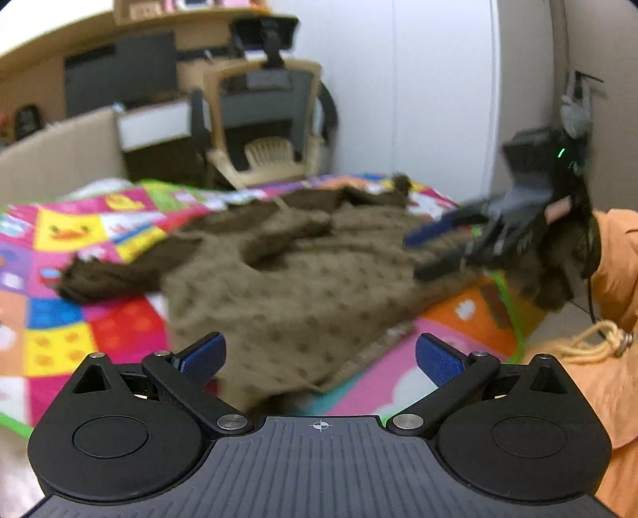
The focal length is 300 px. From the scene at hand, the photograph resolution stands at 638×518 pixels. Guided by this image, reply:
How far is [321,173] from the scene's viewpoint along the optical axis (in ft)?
4.461

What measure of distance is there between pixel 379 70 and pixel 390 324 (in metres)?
0.964

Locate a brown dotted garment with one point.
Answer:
(295, 287)

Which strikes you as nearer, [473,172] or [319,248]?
[319,248]

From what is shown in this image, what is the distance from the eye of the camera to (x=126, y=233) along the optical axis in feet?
1.642

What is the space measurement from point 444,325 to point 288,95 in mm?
1072

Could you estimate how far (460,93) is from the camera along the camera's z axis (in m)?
0.667

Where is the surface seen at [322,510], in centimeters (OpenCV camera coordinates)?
(0.1, 4.0, 3.6)

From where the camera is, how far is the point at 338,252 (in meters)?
0.364

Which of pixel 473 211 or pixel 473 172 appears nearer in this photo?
pixel 473 211

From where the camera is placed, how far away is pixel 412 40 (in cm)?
71.0

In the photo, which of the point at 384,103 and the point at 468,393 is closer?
the point at 468,393

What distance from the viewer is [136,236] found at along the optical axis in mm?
483

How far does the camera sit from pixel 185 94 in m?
1.458

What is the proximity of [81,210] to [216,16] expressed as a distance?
1529 millimetres

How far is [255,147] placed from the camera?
109.2 centimetres

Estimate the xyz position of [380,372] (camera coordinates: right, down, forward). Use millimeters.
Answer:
(48, 86, 220)

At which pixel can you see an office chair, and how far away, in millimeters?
[263, 120], 1062 millimeters

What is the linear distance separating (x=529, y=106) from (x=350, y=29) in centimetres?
71.2

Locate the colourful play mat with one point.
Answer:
(64, 331)
